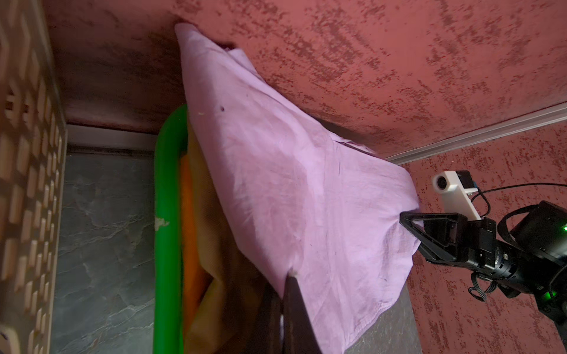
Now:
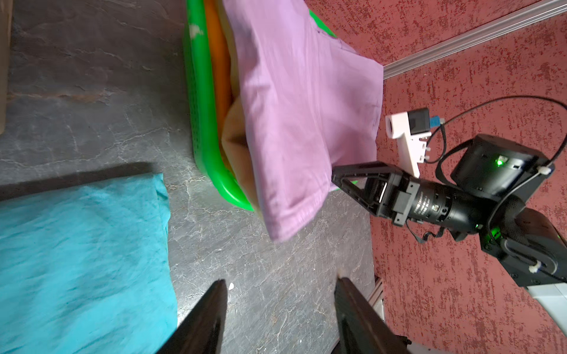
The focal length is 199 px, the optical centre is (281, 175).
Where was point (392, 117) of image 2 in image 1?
moved
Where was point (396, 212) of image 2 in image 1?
moved
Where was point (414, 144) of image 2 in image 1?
moved
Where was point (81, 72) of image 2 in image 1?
out of view
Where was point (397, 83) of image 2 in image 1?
[422, 167]
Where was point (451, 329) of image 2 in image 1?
out of view
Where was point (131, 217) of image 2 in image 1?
out of view
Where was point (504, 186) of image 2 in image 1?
moved
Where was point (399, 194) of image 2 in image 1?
moved
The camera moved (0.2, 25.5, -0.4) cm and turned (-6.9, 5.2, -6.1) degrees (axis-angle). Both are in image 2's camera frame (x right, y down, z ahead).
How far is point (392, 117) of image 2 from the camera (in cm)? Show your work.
Same point in image 1: it moved, so can't triangulate
Depth ≈ 27.5 cm
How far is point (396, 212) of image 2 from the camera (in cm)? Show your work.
Same point in image 1: it moved, so can't triangulate
Depth ≈ 27.3 cm
